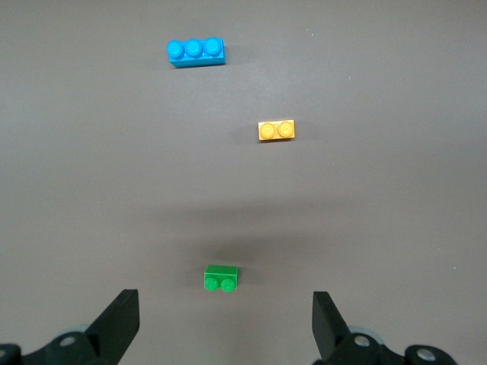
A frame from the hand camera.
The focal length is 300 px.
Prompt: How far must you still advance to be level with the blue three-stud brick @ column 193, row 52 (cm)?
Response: 34.9 centimeters

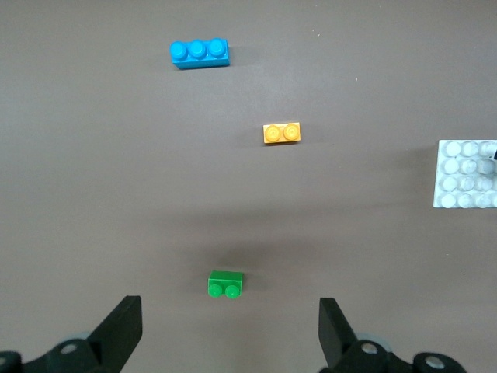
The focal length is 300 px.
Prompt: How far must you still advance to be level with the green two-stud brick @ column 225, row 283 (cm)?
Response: 39.5 centimeters

